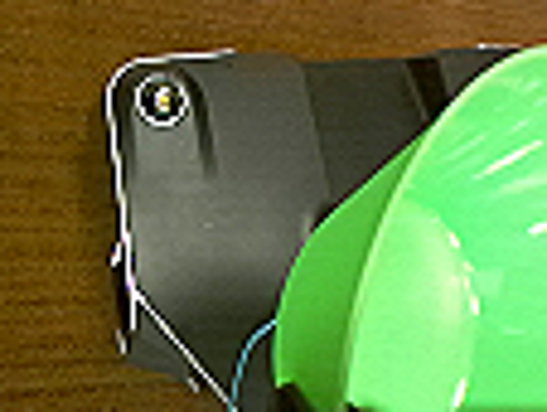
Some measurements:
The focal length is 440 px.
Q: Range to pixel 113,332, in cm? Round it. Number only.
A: 68
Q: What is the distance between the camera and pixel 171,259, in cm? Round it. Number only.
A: 44
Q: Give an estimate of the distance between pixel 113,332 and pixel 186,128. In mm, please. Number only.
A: 387
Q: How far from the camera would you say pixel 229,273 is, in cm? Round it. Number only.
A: 45
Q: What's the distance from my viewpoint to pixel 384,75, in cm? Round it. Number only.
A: 62
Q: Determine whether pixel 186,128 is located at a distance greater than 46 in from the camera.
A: no
